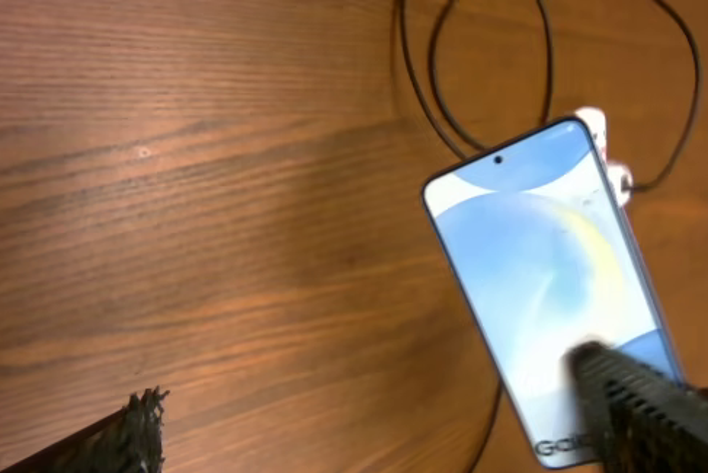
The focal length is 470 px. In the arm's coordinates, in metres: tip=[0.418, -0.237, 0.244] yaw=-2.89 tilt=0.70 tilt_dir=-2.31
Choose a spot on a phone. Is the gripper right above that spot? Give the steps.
Phone: pixel (527, 216)
Where the gripper would land: (162, 282)
Error right in the picture: about 0.108 m
Error up in the picture: about 0.044 m
Picture right, in the arm's axes = (cos(yaw), sin(yaw)) = (cos(-2.89), sin(-2.89)) = (-0.969, -0.249)
Picture up, in the arm's axes = (-sin(yaw), cos(yaw)) = (0.249, -0.969)
Move = error right * picture right + error up * picture up = 0.108 * (-0.969, -0.249) + 0.044 * (0.249, -0.969) = (-0.094, -0.070) m
Target = tip + move = (0.418, -0.237) + (-0.094, -0.070) = (0.324, -0.307) m
Length of the move = sqrt((-0.094)^2 + (-0.070)^2) = 0.117 m
Lined up (within 0.02 m)? 0.117 >= 0.02, so no
